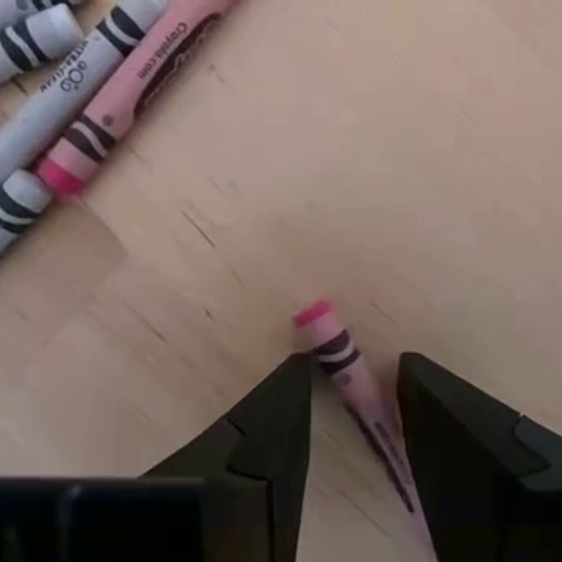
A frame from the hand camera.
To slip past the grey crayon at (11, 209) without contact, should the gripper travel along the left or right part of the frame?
right
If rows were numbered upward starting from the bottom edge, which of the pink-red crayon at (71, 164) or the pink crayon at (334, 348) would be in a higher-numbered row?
the pink-red crayon
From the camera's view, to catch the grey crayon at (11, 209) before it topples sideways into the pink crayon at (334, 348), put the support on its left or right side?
right
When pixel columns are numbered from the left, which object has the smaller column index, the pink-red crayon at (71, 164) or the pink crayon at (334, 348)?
the pink-red crayon
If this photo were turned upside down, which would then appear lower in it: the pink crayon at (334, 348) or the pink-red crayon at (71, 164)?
the pink-red crayon
